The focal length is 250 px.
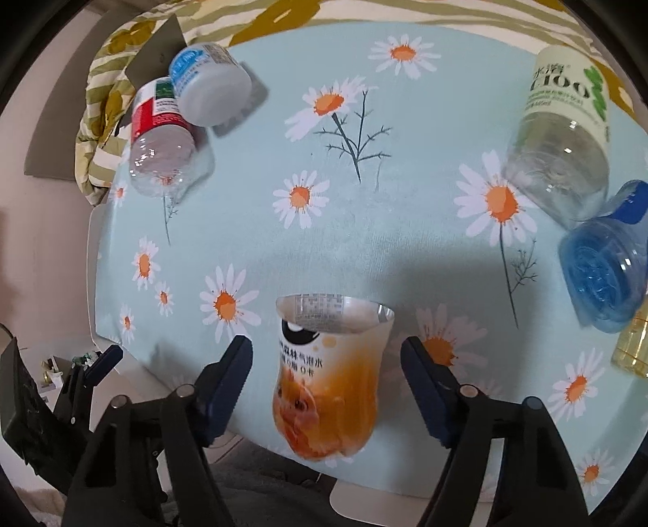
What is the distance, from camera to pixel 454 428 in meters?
0.062

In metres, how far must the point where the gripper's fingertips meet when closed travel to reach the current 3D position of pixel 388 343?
0.042

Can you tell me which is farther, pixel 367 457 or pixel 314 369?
pixel 367 457

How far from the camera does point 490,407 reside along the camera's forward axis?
0.061 metres

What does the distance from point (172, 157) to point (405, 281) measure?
0.202m

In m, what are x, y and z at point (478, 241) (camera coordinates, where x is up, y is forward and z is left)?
(0.020, 0.125, -0.090)

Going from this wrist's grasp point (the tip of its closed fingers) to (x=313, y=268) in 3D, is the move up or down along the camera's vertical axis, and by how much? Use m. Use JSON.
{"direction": "up", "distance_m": 0.041}

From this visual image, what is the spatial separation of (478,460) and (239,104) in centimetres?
24.5

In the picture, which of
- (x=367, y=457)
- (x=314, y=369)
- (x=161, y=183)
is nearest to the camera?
(x=314, y=369)

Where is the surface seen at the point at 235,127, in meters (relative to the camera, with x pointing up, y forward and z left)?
(0.126, 0.174, 0.075)

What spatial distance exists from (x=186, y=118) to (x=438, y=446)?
317 millimetres

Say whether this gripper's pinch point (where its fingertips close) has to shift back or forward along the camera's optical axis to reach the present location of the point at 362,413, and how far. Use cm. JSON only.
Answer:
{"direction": "back", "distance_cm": 2.3}

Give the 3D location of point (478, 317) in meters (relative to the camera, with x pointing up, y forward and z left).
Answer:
(-0.025, 0.127, -0.092)

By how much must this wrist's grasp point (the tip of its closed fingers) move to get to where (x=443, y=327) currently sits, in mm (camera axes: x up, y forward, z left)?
(6, 6, -70)

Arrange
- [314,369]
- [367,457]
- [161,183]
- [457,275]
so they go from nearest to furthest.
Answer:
[314,369] → [457,275] → [367,457] → [161,183]

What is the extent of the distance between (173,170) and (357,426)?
0.757ft

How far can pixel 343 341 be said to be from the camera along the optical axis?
97 millimetres

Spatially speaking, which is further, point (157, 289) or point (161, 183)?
point (157, 289)

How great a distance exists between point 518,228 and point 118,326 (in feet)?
1.481

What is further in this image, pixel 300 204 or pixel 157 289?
pixel 157 289

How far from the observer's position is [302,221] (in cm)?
16.0

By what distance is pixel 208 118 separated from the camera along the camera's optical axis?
0.156 metres

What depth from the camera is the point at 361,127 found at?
0.464 ft

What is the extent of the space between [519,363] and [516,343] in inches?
0.61

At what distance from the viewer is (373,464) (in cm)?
15.2

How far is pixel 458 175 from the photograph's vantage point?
125mm

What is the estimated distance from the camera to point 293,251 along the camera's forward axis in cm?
16.3
